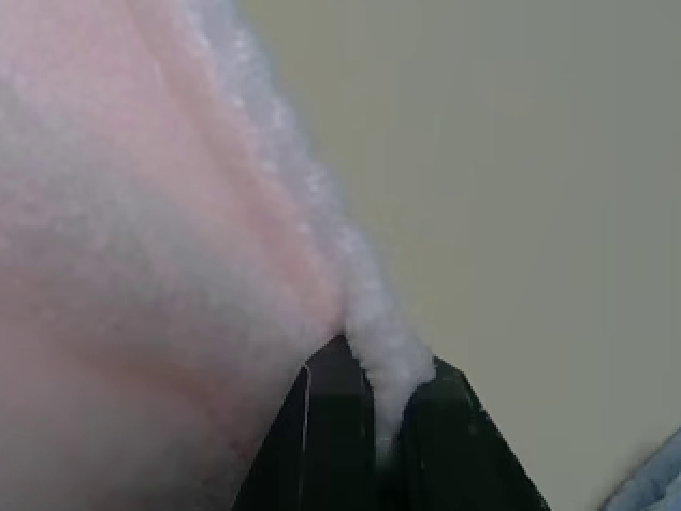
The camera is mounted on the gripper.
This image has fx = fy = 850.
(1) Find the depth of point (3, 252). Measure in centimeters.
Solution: 11.0
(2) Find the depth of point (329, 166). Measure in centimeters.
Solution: 17.1
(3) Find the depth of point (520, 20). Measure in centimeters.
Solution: 21.5
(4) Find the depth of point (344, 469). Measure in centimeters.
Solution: 9.2
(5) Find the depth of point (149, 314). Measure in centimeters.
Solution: 11.9
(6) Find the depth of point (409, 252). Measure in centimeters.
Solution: 18.0
